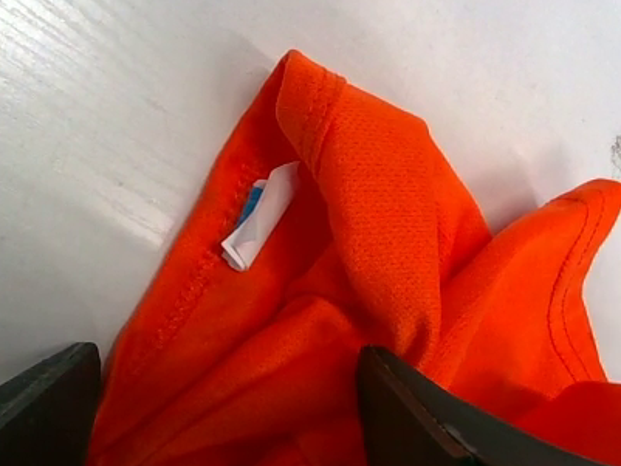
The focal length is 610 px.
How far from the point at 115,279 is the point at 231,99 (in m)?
0.05

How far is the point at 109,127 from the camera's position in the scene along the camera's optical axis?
0.452 feet

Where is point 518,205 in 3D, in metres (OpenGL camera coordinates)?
(0.071, 0.009, -0.217)

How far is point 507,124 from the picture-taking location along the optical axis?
0.21 metres

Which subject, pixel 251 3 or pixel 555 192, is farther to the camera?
pixel 555 192

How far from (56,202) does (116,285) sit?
25 millimetres

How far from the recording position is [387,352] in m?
0.14

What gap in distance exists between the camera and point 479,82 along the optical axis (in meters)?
0.20

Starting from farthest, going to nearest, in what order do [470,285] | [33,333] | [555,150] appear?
[555,150] > [470,285] > [33,333]

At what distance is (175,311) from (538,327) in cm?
10.9

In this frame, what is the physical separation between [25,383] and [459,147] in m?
0.15

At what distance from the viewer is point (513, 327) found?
179 mm

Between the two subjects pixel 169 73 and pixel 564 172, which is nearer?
pixel 169 73

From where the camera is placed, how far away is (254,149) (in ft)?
0.50

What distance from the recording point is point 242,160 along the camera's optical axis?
0.15 meters

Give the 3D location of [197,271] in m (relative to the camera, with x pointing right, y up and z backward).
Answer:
(-0.028, -0.010, -0.147)

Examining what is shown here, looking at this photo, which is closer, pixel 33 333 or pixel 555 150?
pixel 33 333

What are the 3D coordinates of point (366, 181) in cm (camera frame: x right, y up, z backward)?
(1.2, 1.1, -13.8)

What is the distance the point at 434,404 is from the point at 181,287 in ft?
0.23

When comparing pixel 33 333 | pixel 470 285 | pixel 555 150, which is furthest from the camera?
pixel 555 150

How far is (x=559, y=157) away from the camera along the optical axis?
226mm

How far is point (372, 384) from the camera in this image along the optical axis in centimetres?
12.8

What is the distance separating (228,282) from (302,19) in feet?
0.23
